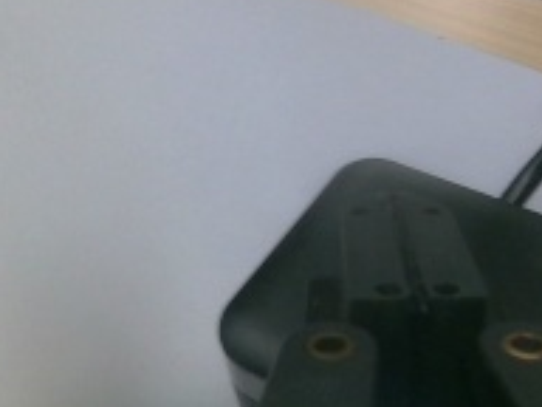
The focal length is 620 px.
estimated depth of point (232, 323):
11 cm
estimated depth of point (38, 286):
20 cm
estimated depth of point (275, 397):
6 cm
estimated depth of point (77, 289):
19 cm
estimated depth of point (1, 329):
19 cm
estimated depth of point (300, 199):
21 cm
